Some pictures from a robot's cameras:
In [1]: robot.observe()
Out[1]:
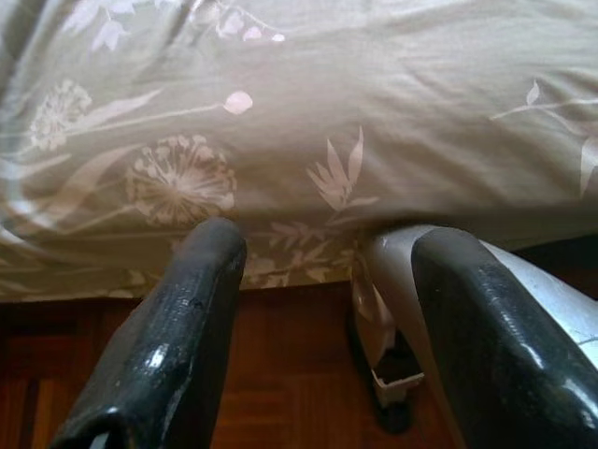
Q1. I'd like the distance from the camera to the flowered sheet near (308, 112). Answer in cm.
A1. 29.2 centimeters

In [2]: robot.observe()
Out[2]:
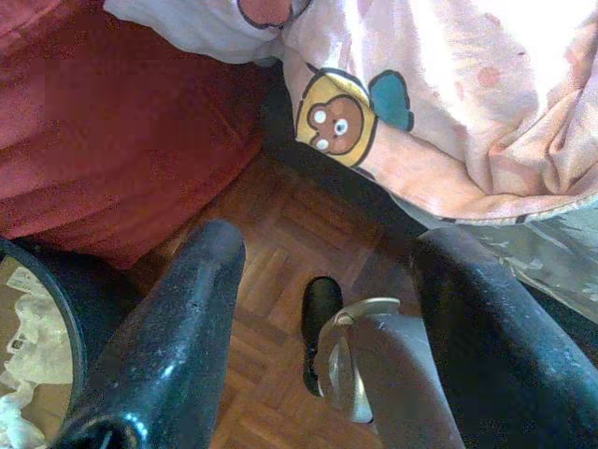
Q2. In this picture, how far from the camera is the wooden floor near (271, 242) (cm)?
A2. 67.4 centimeters

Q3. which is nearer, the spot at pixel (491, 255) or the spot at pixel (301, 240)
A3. the spot at pixel (491, 255)

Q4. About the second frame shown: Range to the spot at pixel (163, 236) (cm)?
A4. 58.2 centimeters

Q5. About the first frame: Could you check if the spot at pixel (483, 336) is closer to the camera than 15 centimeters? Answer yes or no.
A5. yes

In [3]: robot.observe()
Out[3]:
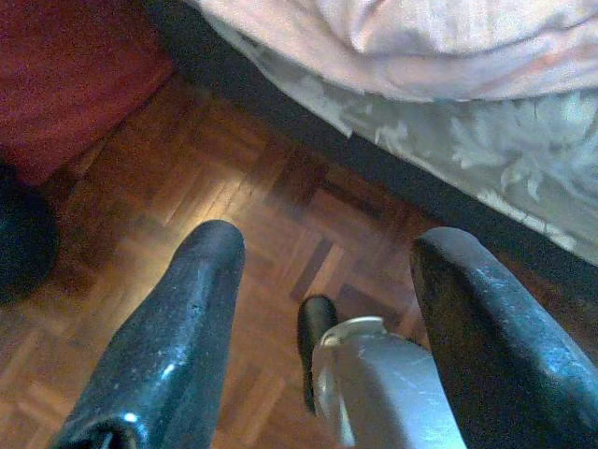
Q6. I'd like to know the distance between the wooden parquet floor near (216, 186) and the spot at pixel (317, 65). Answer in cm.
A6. 40.5 centimeters

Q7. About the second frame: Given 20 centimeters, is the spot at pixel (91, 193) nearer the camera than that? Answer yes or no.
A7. no

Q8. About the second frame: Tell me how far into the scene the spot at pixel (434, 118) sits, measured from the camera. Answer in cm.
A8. 28.6 centimeters

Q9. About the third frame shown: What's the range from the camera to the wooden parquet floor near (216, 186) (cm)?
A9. 67.8 centimeters

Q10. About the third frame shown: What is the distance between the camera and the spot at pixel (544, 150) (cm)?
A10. 34.7 centimeters

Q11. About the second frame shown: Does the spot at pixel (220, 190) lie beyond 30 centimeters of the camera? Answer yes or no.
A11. yes

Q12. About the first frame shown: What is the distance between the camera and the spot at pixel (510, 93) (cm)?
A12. 28.4 centimeters

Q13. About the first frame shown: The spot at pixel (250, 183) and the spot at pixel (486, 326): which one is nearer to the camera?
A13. the spot at pixel (486, 326)

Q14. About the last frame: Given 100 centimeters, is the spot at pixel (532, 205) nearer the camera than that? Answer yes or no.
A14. yes

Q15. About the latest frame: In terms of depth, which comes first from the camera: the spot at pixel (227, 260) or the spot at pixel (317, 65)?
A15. the spot at pixel (227, 260)

